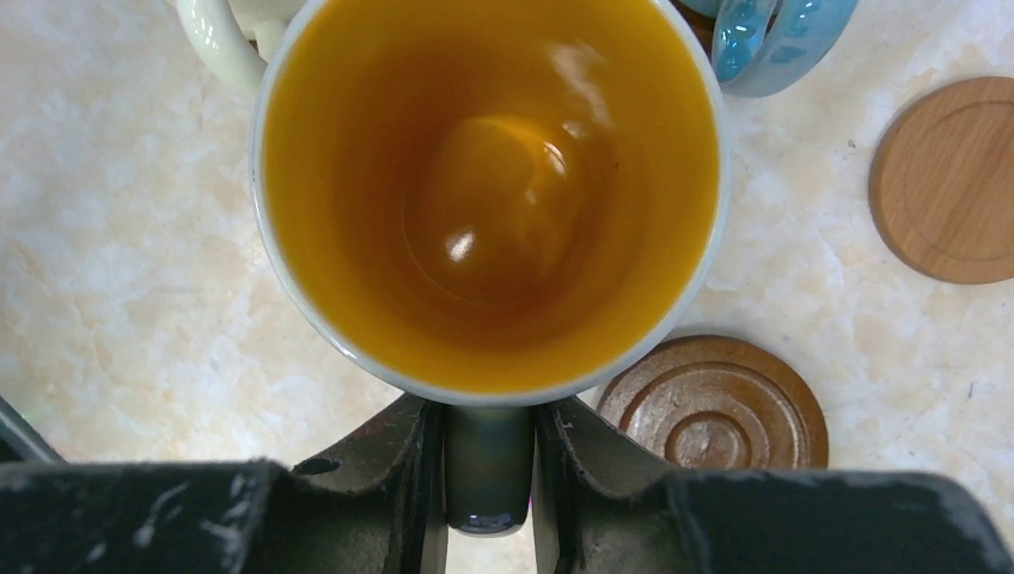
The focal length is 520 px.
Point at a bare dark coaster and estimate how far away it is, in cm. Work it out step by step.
Location: (713, 408)
Edge pixels: (599, 401), (817, 401)
Apparent size = 817 - 599 = 218 px
True size ~ 9.9 cm
Depth = focal length * true size / apparent size = 520 * 9.9 / 218 = 23.6 cm
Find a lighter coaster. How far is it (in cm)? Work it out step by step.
Location: (951, 179)
Edge pixels: (941, 87), (941, 280)
Apparent size = 280 - 87 = 193 px
True size ~ 8.4 cm
Depth = focal length * true size / apparent size = 520 * 8.4 / 193 = 22.6 cm
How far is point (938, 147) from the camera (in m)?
0.23
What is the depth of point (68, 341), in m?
0.27
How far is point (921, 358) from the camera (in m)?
0.24
